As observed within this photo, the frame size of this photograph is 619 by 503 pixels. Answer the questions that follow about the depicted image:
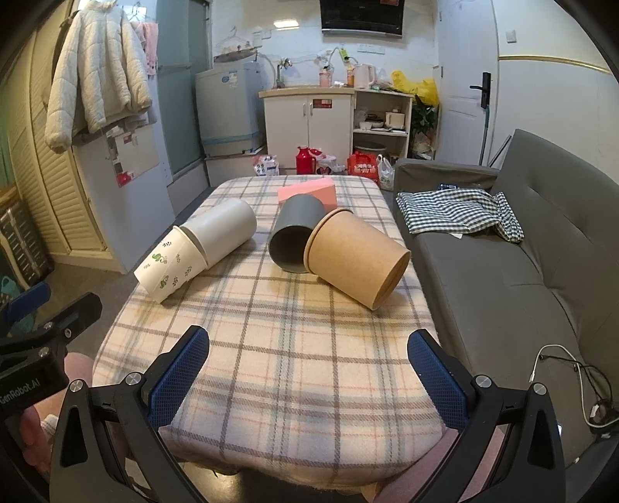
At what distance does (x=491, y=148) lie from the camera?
95.6cm

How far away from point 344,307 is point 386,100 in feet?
6.889

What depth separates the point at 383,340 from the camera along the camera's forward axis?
0.224 meters

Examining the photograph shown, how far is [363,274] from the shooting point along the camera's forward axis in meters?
0.216

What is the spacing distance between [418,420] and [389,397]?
3.6 cm

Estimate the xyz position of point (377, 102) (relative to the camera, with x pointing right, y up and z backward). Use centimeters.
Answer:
(59.0, 136.7, -168.4)

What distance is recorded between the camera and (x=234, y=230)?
1.025 ft

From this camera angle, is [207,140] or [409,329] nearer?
[409,329]

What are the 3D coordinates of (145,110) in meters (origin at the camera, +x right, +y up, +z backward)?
(-0.791, 0.724, -0.772)

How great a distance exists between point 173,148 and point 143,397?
6.263 feet

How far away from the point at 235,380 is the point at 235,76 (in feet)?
6.519

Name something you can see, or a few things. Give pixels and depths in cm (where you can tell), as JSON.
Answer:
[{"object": "plaid-covered table", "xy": [294, 348], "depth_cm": 22.2}, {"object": "checked cloth", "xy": [460, 211], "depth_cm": 77.6}, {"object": "grey sofa", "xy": [503, 279], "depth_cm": 55.1}, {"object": "brown paper cup", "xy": [358, 259], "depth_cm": 21.8}, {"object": "pink box", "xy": [310, 192]}, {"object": "light grey cup", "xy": [226, 230], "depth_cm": 30.3}]

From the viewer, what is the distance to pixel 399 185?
3.316 feet

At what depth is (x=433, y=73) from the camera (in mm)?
1464

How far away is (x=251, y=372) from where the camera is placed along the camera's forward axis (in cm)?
20.1

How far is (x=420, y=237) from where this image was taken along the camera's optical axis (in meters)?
0.740

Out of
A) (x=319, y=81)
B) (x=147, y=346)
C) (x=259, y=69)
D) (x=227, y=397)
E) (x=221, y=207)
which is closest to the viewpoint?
(x=227, y=397)

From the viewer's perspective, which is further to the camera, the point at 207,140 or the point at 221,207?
the point at 207,140
